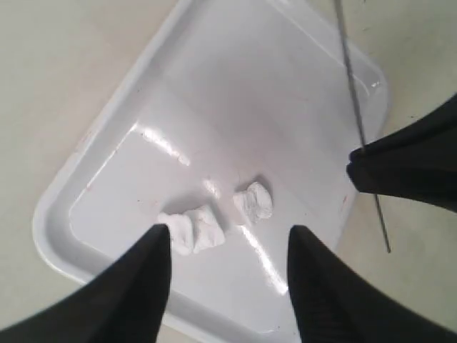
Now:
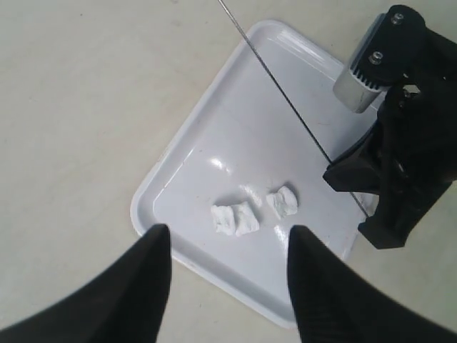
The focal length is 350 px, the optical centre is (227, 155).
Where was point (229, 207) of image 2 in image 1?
[185, 215]
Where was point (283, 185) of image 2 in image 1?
[255, 180]
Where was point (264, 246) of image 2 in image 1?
[231, 263]
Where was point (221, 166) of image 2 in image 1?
[171, 155]
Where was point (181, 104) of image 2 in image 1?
[112, 64]
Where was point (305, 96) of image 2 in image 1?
[280, 61]
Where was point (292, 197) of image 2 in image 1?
[266, 196]
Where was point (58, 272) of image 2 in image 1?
out of view
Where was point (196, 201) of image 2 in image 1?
[137, 207]
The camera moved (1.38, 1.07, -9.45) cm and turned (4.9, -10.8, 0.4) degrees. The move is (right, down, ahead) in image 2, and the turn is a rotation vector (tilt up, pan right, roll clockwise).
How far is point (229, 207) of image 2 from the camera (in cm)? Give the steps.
Same point in image 1: (185, 215)
Lens distortion: small
Without the rotation = (185, 215) rotated by (-4.9, 10.8, -0.4) degrees = (252, 246)
Shift in y = 246 − 207 = 39 px
Pixels from centre = 246 − 155 = 91 px
Depth = (focal length × move down − pixels from centre × move ahead) / shift = (350 × 1.07 − 91 × (-9.45)) / 39 = (374.5 − (-859.95)) / 39 = 1234.45 / 39 = 31.7 cm
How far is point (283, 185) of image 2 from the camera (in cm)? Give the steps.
Same point in image 1: (255, 180)
Lens distortion: small
Without the rotation = (255, 180) rotated by (-4.9, 10.8, -0.4) degrees = (324, 211)
Shift in x = 324 − 283 = 41 px
Pixels from centre = 324 − 227 = 97 px
Depth = (focal length × move right − pixels from centre × move ahead) / shift = (350 × 1.38 − 97 × (-9.45)) / 41 = (483 − (-916.65)) / 41 = 1399.65 / 41 = 34.1 cm
